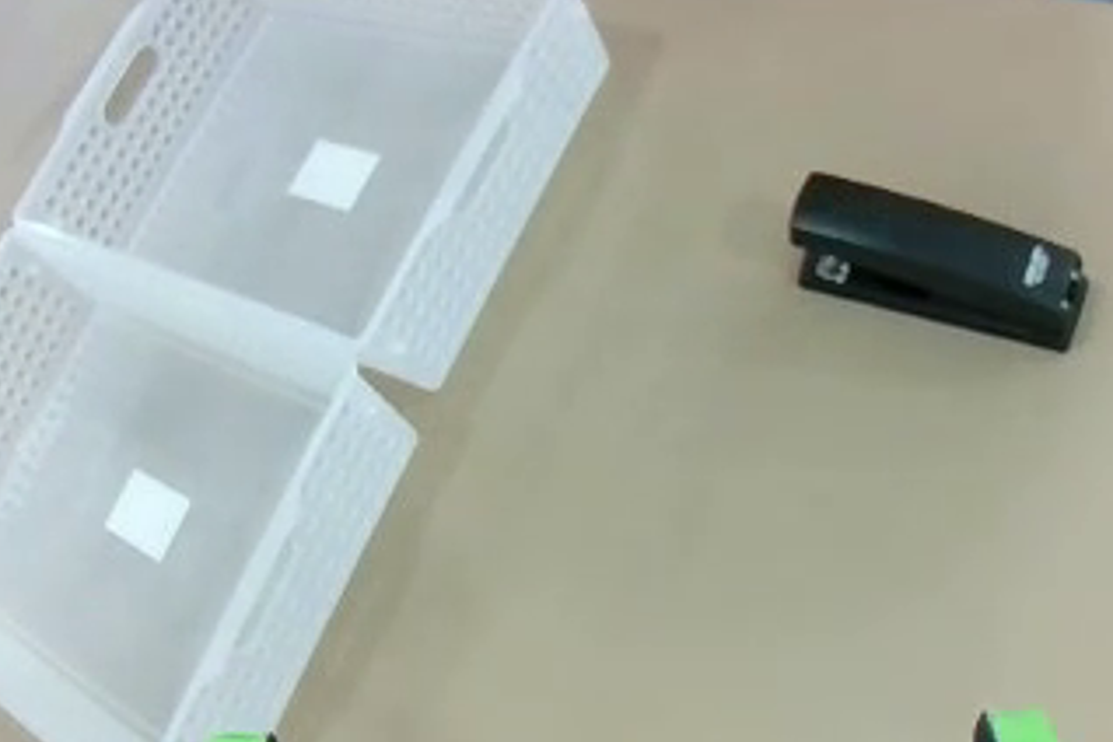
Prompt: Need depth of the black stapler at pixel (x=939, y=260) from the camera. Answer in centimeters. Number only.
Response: 46.7

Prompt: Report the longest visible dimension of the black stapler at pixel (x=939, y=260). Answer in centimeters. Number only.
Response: 11.8

